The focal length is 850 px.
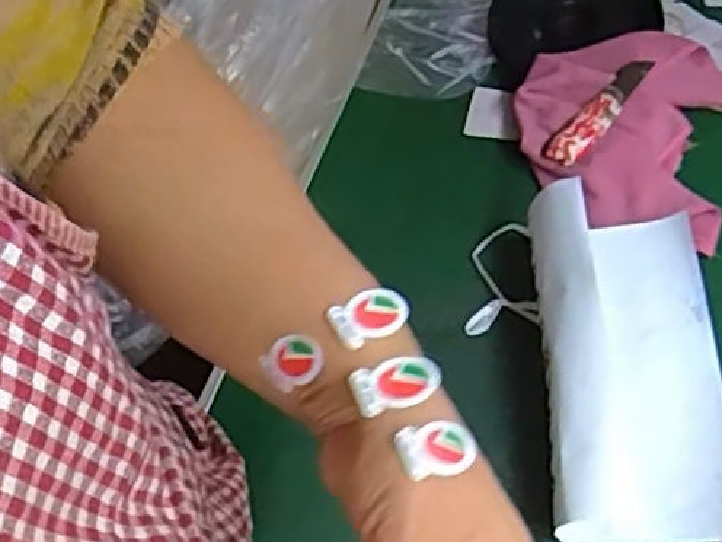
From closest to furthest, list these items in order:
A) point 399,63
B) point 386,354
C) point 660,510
point 386,354 → point 660,510 → point 399,63

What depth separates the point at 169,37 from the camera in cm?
35.4

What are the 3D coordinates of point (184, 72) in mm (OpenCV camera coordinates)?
(-71, -79, 345)

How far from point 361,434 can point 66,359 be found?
10.5 centimetres

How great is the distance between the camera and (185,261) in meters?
0.332

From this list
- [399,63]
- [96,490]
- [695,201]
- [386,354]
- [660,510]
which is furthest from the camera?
[399,63]

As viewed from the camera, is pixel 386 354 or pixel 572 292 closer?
pixel 386 354

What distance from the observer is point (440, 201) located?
655mm

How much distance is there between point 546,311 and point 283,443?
0.190 meters

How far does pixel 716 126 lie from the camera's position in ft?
2.265

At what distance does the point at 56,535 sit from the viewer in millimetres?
244

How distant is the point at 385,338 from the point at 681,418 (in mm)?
301

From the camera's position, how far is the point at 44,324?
0.785 feet

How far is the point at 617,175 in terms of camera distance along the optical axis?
63.3 centimetres

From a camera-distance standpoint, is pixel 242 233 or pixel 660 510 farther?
pixel 660 510

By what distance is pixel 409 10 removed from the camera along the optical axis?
2.570 feet

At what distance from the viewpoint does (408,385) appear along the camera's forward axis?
30.3 cm

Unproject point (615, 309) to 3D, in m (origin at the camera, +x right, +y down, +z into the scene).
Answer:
(0.175, 0.027, 0.584)

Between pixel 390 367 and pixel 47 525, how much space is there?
0.127 metres

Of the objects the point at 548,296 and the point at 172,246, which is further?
the point at 548,296

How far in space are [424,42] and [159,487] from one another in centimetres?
54.3

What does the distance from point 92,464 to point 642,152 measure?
0.502 m

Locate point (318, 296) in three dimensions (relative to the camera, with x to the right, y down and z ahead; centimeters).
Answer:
(-1.7, 1.0, 32.9)
